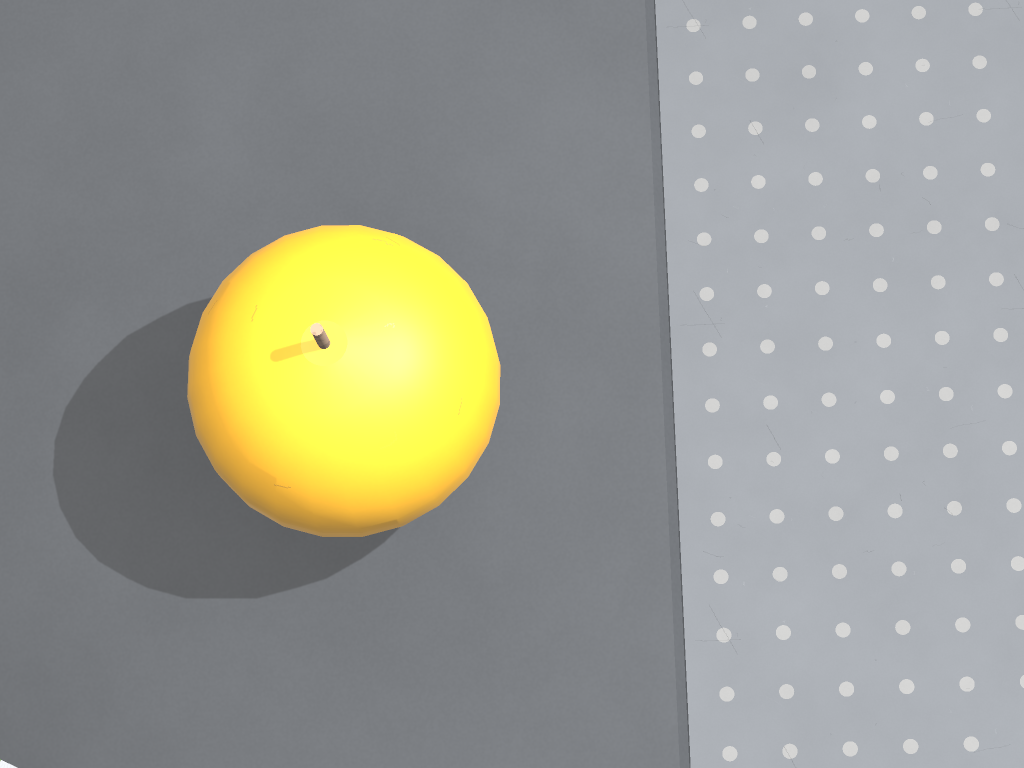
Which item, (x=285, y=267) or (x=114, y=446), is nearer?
(x=285, y=267)

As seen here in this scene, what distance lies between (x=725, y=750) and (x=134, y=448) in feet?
2.763

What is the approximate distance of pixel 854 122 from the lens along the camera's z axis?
4.907 feet

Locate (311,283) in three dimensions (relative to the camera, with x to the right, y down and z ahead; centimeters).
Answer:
(-4.0, -2.0, 56.1)

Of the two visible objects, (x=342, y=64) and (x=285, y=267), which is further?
(x=342, y=64)

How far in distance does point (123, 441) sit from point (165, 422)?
1.0cm

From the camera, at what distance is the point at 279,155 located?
630 mm

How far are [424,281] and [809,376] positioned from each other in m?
0.913

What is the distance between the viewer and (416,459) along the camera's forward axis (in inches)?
22.08

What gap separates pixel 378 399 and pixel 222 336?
3.5cm

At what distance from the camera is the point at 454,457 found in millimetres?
567

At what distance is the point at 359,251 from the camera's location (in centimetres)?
56.6

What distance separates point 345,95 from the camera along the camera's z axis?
0.632m

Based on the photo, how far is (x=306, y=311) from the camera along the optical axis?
21.97 inches

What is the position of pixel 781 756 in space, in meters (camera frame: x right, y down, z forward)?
(0.135, 0.187, 1.415)

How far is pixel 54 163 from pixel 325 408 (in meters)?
0.117

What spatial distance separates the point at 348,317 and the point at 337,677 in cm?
8.7

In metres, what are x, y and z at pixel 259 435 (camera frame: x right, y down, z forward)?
(-0.050, 0.010, 0.558)

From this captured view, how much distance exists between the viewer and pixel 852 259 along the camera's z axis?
4.845 ft

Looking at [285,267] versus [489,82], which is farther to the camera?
[489,82]

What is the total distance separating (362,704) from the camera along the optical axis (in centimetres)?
59.7
